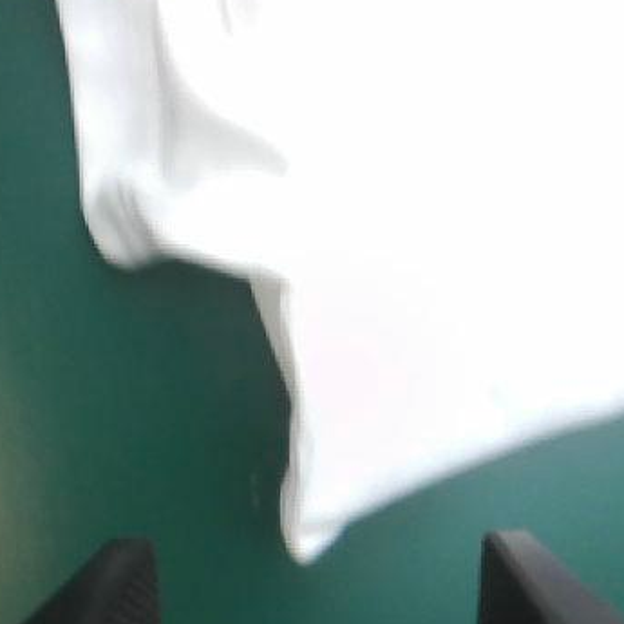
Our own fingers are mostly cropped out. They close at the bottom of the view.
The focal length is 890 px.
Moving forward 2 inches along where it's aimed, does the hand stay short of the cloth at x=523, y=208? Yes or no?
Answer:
yes
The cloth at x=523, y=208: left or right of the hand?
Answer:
right
